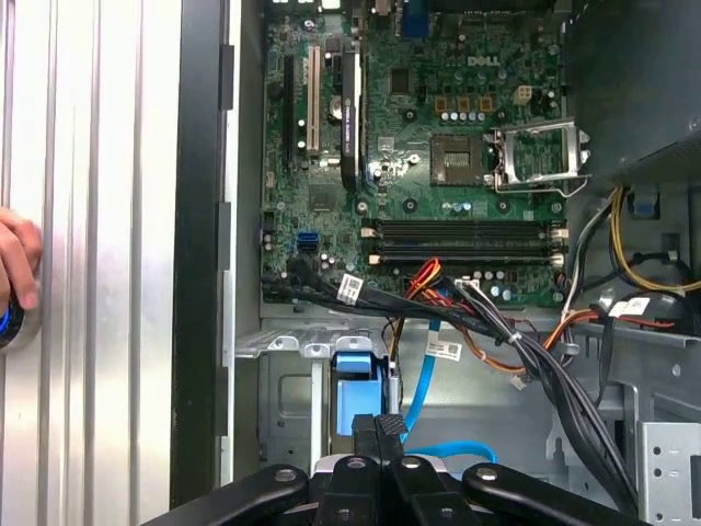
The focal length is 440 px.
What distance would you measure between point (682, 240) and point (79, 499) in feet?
1.827

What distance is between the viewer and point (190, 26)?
202 millimetres

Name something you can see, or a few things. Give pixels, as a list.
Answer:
- thin blue data cable (421,378)

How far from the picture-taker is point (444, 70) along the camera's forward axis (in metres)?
0.361

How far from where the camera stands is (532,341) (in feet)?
0.953

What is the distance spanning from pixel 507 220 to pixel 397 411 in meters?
0.196

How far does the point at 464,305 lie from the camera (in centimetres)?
29.7

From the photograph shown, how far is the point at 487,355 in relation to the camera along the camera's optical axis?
0.359 meters

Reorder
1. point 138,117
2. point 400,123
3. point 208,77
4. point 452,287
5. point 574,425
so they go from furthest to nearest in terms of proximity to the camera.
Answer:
point 138,117 → point 400,123 → point 452,287 → point 574,425 → point 208,77

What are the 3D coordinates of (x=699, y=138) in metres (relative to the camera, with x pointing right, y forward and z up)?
(0.189, 0.231, 0.069)

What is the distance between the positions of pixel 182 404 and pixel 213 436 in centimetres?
2.0

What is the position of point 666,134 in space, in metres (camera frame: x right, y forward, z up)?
(0.182, 0.246, 0.076)

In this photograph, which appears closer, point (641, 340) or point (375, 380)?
point (375, 380)

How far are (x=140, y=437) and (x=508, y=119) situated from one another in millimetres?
412

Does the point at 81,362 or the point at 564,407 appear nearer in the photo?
the point at 564,407

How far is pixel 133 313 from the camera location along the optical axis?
14.86 inches

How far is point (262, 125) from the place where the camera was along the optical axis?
358mm

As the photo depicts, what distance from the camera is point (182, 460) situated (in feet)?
0.635
